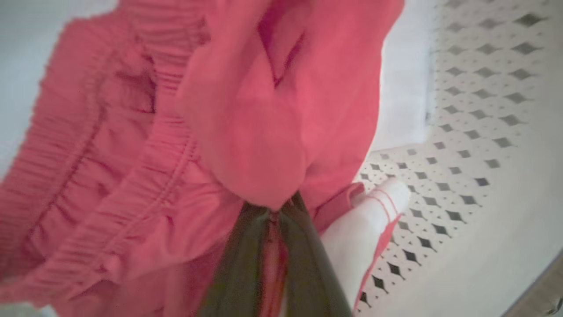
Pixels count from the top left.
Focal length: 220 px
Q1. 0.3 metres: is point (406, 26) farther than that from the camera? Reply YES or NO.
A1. NO.

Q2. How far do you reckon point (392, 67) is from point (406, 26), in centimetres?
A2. 2.5 centimetres.

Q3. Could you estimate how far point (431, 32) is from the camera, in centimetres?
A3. 12.0 centimetres.

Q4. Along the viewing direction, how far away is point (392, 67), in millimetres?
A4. 141 millimetres.

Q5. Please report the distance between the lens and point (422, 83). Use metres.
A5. 0.142 metres.

